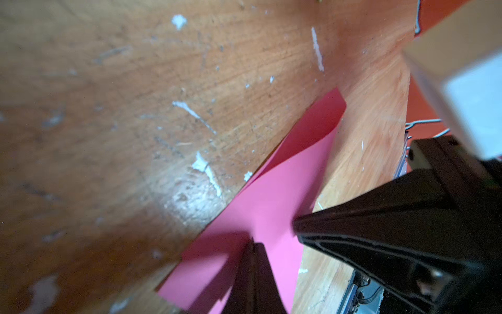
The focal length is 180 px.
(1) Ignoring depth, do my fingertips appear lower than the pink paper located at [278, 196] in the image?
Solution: Yes.
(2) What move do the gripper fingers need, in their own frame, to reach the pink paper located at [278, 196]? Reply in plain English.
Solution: 0.6 inches to the right, 0.6 inches up and 0.9 inches forward to reach the pink paper.
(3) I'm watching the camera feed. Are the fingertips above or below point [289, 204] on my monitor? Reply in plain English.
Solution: The fingertips appear below point [289, 204] in the photo.
